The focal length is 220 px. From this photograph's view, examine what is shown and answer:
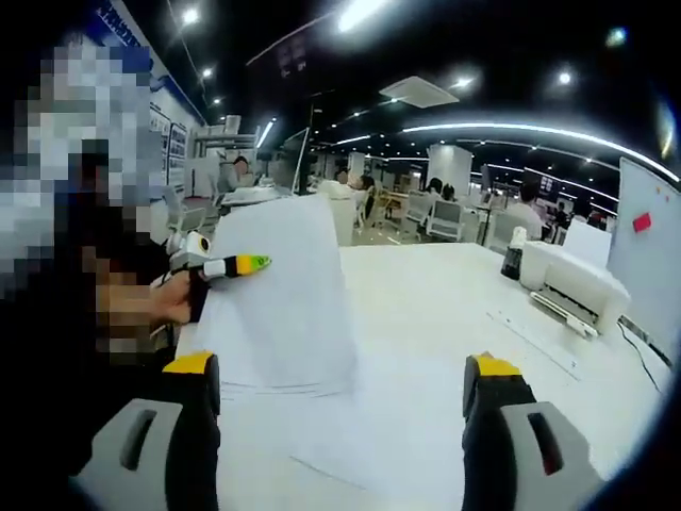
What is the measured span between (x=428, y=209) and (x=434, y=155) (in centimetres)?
268.2

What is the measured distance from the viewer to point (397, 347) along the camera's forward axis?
307 mm

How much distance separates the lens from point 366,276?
1.769 ft

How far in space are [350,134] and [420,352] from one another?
18.157 ft

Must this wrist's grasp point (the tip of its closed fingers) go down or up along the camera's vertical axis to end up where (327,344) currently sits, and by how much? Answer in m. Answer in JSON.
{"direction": "down", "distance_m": 0.047}

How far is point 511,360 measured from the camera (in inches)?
10.34

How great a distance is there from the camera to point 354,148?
501.8 cm

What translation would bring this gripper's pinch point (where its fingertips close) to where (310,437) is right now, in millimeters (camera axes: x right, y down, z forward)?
(-42, 119, 38)

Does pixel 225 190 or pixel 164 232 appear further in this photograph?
pixel 225 190

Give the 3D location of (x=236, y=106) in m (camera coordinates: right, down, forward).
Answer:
(-2.157, -3.114, 3.456)

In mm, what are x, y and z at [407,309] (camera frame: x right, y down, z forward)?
(126, 98, 412)

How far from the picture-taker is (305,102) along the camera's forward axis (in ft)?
2.17

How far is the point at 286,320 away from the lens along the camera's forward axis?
0.27 metres

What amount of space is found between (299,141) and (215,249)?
566 mm

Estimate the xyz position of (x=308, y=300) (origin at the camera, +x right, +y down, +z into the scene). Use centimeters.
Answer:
(-4.3, 5.4, 28.0)

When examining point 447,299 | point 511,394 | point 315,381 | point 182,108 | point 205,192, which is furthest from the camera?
point 205,192

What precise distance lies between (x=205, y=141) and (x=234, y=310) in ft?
16.19

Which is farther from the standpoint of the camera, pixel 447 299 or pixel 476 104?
pixel 476 104

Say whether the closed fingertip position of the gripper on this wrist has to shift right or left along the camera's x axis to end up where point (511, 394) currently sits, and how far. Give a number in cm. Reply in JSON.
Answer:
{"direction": "right", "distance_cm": 5.4}

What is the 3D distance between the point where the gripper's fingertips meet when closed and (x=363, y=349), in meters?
0.19

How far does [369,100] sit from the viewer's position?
10.988 feet

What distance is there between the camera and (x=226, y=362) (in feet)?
0.78

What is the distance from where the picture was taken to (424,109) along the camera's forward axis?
3.22m

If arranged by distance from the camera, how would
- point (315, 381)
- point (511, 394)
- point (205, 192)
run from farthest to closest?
point (205, 192) → point (315, 381) → point (511, 394)

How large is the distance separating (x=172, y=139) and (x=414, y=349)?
3.88 meters

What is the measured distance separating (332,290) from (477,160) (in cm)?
631.1
